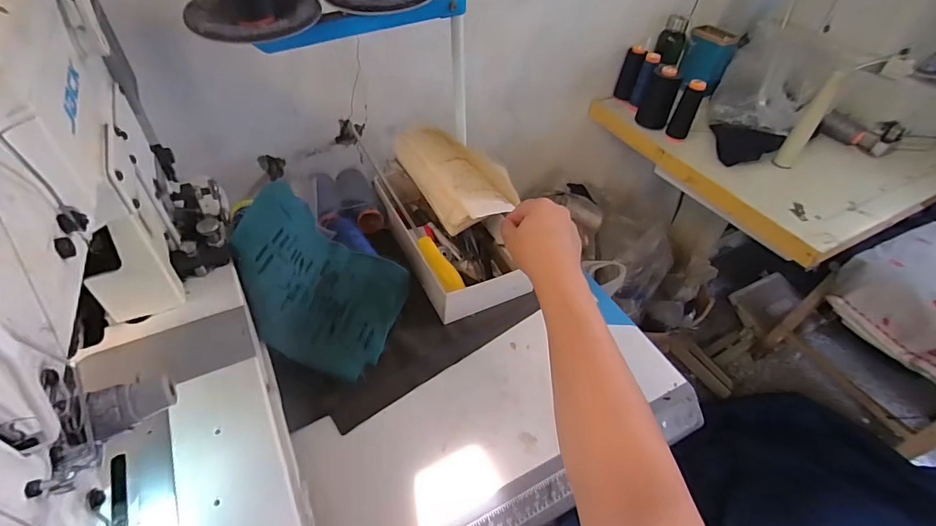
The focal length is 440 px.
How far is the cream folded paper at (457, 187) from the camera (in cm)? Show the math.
Opposite edges: (418, 126), (482, 220)
Real size ≈ 16.1 cm
Apparent size = sqrt((482 - 418)^2 + (220 - 126)^2) = 114 px
Depth = focal length * real size / apparent size = 440 * 16.1 / 114 = 62.1 cm
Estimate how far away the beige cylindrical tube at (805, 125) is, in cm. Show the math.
Opposite edges: (841, 70), (779, 167)
Real size ≈ 20.7 cm
Apparent size = sqrt((841 - 779)^2 + (167 - 70)^2) = 115 px
Depth = focal length * real size / apparent size = 440 * 20.7 / 115 = 79.2 cm
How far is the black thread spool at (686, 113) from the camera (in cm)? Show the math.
Opposite edges: (700, 80), (673, 139)
Real size ≈ 12.5 cm
Apparent size = sqrt((700 - 673)^2 + (139 - 80)^2) = 65 px
Depth = focal length * real size / apparent size = 440 * 12.5 / 65 = 84.6 cm
